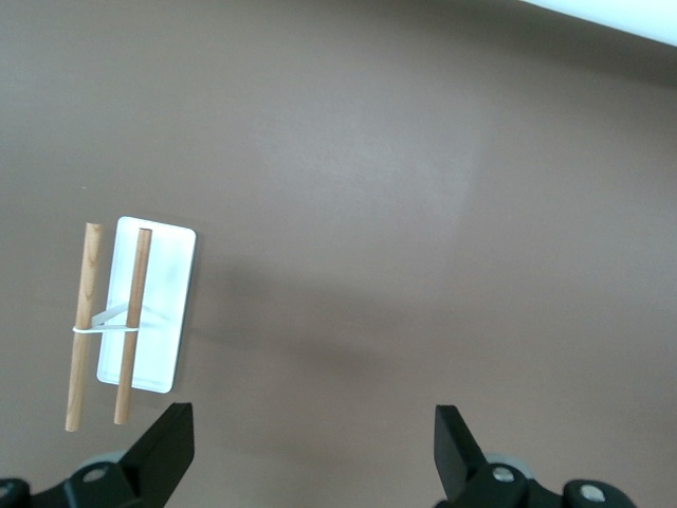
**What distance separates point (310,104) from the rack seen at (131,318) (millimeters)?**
349 millimeters

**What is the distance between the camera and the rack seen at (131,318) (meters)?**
0.469 meters

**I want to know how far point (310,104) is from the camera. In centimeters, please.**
54.8 centimeters

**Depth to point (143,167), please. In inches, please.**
21.7 inches

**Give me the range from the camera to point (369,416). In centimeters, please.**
59.8 centimeters

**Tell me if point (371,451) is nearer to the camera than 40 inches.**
yes

